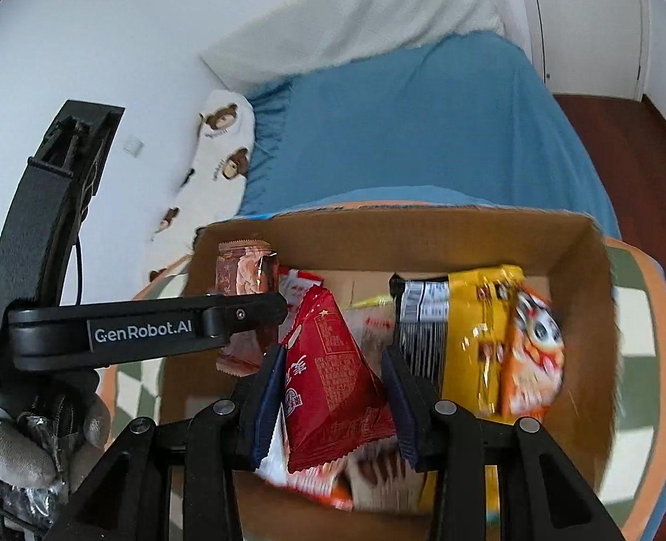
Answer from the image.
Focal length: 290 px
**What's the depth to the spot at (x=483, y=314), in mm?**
196 millimetres, roughly.

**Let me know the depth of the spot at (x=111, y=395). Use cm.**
It's 36.8 centimetres away.

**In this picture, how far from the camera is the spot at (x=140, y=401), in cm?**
Its depth is about 33.8 centimetres.

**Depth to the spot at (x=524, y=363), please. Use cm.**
About 16.8 centimetres.

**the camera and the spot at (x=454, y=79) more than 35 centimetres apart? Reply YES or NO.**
YES

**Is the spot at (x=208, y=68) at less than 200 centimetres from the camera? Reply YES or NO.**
YES

